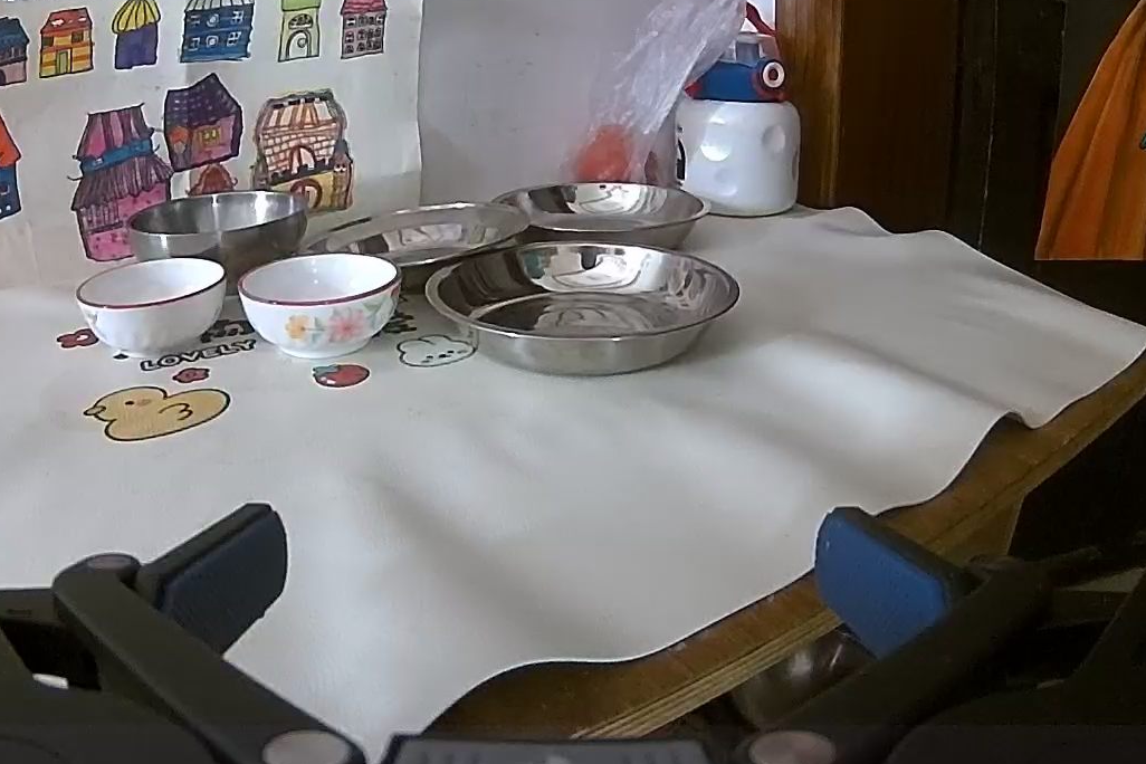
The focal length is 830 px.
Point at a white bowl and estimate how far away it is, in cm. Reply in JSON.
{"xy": [308, 315], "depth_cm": 39.2}
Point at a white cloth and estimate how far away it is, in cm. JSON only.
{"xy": [483, 516], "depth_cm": 28.6}
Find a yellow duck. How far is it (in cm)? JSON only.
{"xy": [135, 411], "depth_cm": 35.7}
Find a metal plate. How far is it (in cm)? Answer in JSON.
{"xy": [538, 305], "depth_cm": 46.3}
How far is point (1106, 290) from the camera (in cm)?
91.9
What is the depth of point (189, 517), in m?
0.28
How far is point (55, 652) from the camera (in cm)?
7.3
